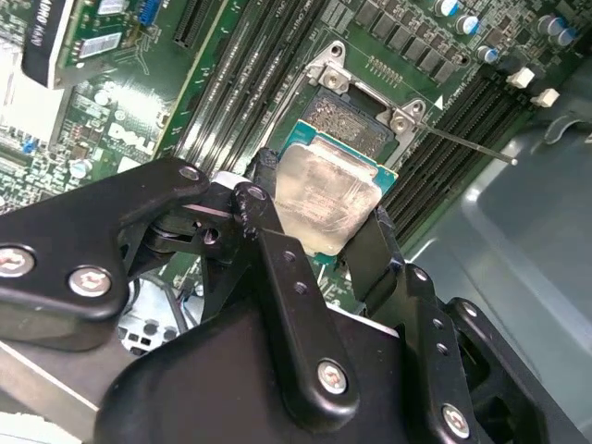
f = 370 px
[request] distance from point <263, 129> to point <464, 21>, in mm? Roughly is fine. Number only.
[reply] 114
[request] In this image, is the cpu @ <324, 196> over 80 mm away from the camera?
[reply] yes
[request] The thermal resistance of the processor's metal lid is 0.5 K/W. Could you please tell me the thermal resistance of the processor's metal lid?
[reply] The thermal resistance of the processor's metal lid is 0.5 K/W.
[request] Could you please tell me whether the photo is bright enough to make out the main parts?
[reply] Yes, the scene is well lit, with some bright reflections on shiny surfaces.
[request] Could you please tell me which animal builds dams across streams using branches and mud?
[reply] The beaver.
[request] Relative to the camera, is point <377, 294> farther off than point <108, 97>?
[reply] no
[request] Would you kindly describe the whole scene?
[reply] A black mechanical gripper with visible screws reaches over a green computer motherboard and holds a flat, silver-topped processor near an open socket. Long dark memory slots lie on both sides of the socket, and a smooth grey surface is visible at the right.
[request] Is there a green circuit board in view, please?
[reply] Yes, a green circuit board fills much of the background.
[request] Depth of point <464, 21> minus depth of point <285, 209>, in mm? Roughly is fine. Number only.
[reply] 29
